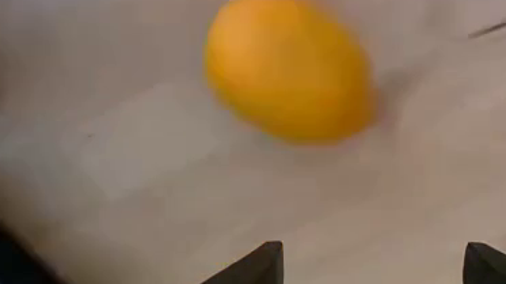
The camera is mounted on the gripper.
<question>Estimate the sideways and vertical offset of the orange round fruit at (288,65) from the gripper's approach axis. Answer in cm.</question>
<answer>It's 2.3 cm left and 4.0 cm up.</answer>
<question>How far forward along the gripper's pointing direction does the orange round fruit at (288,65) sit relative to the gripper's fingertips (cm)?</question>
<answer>I'd say 8.5 cm.</answer>
